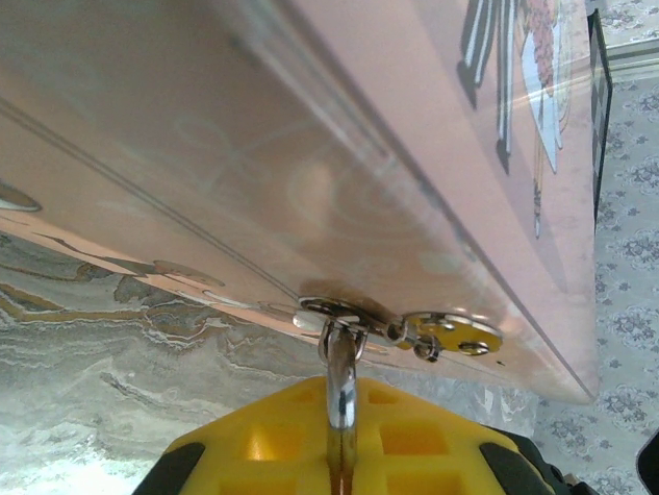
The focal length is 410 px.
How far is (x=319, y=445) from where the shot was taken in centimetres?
6.3

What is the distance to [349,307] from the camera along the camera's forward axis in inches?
3.13

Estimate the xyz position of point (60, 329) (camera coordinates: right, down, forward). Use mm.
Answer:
(-73, 22, 110)

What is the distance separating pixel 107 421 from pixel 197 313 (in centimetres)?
4.1

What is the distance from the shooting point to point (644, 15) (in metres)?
0.572

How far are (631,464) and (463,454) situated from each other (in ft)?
2.266

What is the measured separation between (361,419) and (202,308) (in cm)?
9.0

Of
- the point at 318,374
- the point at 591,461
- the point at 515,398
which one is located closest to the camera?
the point at 318,374

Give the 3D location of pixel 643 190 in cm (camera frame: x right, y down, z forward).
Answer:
(48.1, -8.8, 61.1)

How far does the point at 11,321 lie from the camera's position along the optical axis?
0.102 m

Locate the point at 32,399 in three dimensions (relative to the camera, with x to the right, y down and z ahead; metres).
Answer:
(-0.078, 0.040, 0.107)

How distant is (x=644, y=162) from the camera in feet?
2.024

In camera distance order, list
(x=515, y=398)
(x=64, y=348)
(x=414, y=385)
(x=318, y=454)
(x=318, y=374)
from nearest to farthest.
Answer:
(x=318, y=454) < (x=64, y=348) < (x=318, y=374) < (x=414, y=385) < (x=515, y=398)

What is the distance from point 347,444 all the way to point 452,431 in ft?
0.059

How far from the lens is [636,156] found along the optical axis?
625 mm

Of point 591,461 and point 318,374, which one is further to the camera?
point 591,461

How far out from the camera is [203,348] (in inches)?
5.71

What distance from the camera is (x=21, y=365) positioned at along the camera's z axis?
4.10 inches

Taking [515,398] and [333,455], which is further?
[515,398]

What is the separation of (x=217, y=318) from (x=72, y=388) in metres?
0.049

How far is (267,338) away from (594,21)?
50.0 cm

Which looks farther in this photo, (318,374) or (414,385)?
(414,385)

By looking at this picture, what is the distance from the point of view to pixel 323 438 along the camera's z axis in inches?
2.57
